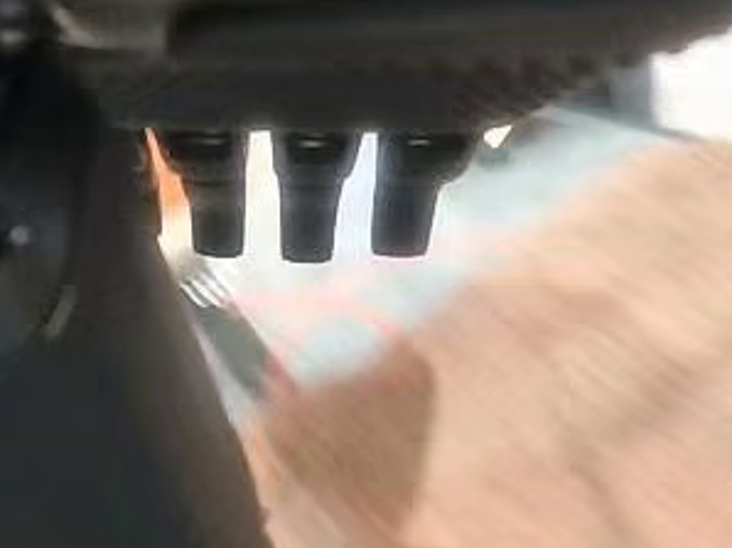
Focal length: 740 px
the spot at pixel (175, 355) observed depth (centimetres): 7
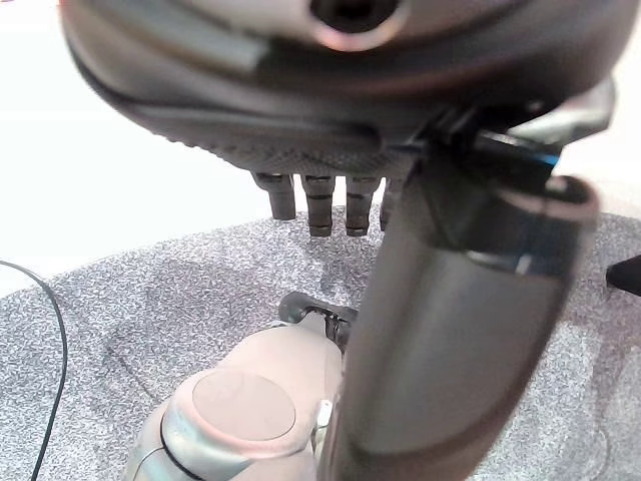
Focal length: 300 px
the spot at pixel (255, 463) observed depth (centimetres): 14
